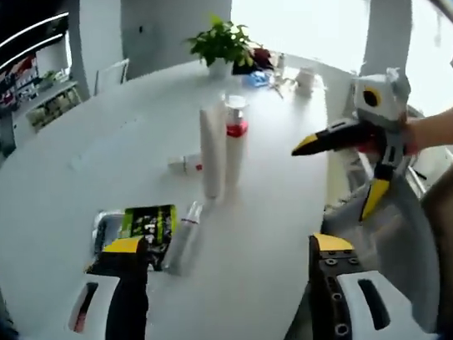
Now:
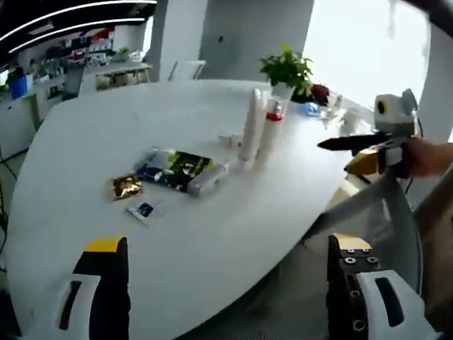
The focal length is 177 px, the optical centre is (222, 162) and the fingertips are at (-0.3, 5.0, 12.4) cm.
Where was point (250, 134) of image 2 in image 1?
[213, 166]
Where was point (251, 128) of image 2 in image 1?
[212, 159]
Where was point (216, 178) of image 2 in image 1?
[190, 239]
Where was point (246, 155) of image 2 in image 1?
[214, 192]
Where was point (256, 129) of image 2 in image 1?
[218, 158]
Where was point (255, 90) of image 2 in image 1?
[202, 107]
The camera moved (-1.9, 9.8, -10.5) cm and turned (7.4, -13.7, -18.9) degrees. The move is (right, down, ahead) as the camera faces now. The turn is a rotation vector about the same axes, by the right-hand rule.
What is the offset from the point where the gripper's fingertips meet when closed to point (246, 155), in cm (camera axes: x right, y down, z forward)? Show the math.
Same point in image 1: (214, 192)
Lens distortion: small
Corrected for the turn = (214, 192) rotated by (-7.4, 13.7, 18.9) degrees = (243, 219)
Parallax in y = 219 − 155 = 64 px
Pixels from centre = 219 − 162 = 57 px
Depth = (focal length × move down − pixels from centre × move ahead) / parallax = (177 × 9.8 − 57 × (-10.5)) / 64 = (1734.6 − (-598.5)) / 64 = 2333.1 / 64 = 36.5 cm
Right of the camera = (x − centre x) × depth / focal length = (246 − 222) × 36.5 / 177 = 4.9 cm
Down from the camera = (y − centre y) × depth / focal length = (155 − 162) × 36.5 / 177 = -1.4 cm
Offset = (right, down, depth) − fingertips = (4.9, -1.4, 36.5) − (-0.3, 5.0, 12.4) = (5.2, -6.4, 24.1) cm
Between the fingers? no
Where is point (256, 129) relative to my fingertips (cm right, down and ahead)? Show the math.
Same point in image 1: (218, 158)
Lens distortion: small
Corrected for the turn = (218, 158) rotated by (-7.4, 13.7, 18.9) degrees = (258, 187)
Parallax in y = 187 − 129 = 58 px
Pixels from centre = 187 − 162 = 25 px
Depth = (focal length × move down − pixels from centre × move ahead) / parallax = (177 × 9.8 − 25 × (-10.5)) / 58 = (1734.6 − (-262.5)) / 58 = 1997.1 / 58 = 34.4 cm
Right of the camera ≈ 6.8 cm
Down from the camera ≈ -6.5 cm
Offset = (right, down, depth) − fingertips = (6.8, -6.5, 34.4) − (-0.3, 5.0, 12.4) = (7.1, -11.5, 22.0) cm
Between the fingers? no
